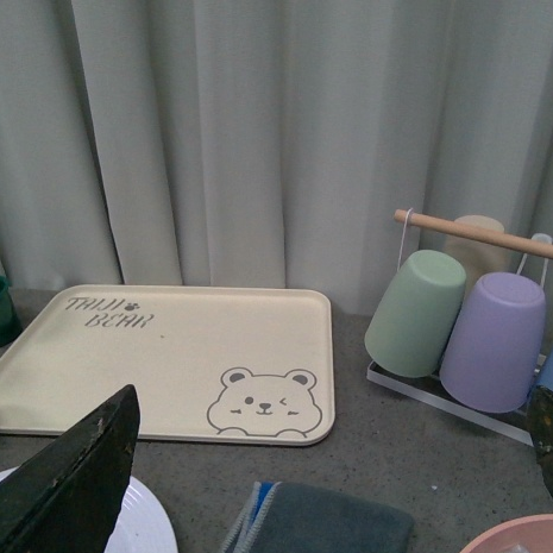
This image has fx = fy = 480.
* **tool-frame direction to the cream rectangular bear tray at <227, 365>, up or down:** down
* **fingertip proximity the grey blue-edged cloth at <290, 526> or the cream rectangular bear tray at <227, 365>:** the grey blue-edged cloth
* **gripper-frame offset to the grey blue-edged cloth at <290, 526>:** left: 0.4 cm / down: 26.4 cm / forward: 14.5 cm
